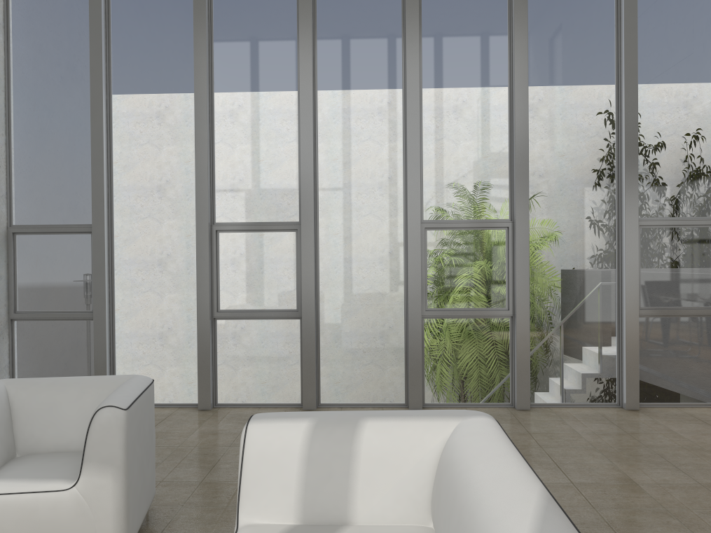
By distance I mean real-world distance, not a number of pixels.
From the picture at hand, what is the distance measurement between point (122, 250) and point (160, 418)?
5.01ft

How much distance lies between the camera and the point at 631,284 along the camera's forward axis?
5239 mm

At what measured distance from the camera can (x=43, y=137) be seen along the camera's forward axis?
5.53m

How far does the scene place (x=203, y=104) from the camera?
535cm

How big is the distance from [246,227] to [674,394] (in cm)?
397

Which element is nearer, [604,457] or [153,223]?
[604,457]

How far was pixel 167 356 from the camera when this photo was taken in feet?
18.1

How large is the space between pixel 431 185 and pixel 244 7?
2.27 meters

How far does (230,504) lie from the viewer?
3285 millimetres

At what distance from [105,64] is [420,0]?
2.81 m

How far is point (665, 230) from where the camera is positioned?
5.34 meters

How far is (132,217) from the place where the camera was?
5.50 m

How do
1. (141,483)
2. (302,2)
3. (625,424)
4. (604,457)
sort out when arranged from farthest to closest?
(302,2), (625,424), (604,457), (141,483)

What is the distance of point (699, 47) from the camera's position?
5.31 metres

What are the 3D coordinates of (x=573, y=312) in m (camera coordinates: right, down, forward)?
(1.88, 0.40, 5.37)

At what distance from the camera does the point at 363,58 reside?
5415mm

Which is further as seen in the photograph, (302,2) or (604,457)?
(302,2)

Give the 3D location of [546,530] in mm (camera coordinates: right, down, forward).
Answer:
(402, 557, 1310)

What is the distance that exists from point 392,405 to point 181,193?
2.63 metres

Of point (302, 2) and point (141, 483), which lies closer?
point (141, 483)

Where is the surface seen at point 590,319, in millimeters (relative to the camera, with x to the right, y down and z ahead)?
(2026, 454, 5366)

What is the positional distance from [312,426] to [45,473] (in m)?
1.28

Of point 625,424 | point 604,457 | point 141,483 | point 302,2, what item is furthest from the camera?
point 302,2
